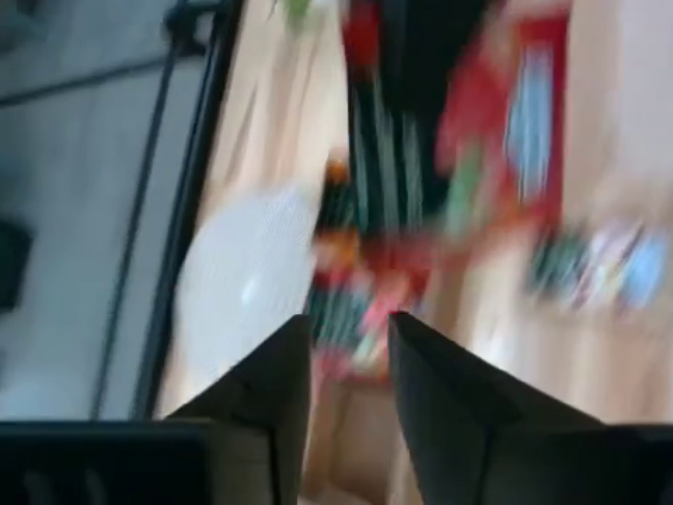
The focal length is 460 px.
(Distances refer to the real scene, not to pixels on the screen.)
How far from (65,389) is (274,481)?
249.1cm

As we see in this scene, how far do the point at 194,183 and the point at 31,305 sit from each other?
2.467 meters

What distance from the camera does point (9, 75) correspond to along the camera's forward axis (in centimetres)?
301.3

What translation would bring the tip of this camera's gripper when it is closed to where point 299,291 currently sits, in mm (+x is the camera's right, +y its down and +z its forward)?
(-35, 12, 268)

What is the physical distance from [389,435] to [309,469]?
6.0 centimetres

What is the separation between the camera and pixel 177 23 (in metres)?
0.504

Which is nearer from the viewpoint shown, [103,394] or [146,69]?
[103,394]

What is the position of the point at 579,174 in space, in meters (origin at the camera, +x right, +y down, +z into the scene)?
(0.151, -0.048, 0.291)

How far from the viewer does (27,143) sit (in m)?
2.677

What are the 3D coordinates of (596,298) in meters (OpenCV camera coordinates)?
(0.150, 0.027, 0.270)

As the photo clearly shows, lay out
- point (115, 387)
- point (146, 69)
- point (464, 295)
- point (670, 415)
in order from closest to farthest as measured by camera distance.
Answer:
point (670, 415), point (464, 295), point (115, 387), point (146, 69)

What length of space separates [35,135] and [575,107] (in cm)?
312.9

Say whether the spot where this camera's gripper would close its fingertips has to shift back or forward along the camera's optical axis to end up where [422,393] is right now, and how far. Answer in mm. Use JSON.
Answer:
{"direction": "back", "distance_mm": 28}

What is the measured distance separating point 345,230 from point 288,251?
10.9cm

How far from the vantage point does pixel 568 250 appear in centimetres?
28.2

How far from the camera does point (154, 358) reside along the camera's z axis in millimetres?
444

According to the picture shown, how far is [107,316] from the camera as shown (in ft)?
6.556

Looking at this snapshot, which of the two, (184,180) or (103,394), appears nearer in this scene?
(184,180)

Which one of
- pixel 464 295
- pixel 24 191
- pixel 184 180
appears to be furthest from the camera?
pixel 24 191

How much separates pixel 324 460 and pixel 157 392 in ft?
0.713

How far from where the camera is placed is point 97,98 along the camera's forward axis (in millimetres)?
2341

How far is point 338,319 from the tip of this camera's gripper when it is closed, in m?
0.174

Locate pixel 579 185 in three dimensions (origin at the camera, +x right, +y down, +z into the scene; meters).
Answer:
(0.150, -0.041, 0.289)

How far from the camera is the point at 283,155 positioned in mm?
426

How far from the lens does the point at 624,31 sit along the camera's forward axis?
0.293 meters

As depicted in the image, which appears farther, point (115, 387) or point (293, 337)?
point (115, 387)

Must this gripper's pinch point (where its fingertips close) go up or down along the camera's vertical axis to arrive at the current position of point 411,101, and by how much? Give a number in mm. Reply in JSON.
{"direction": "up", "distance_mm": 56}
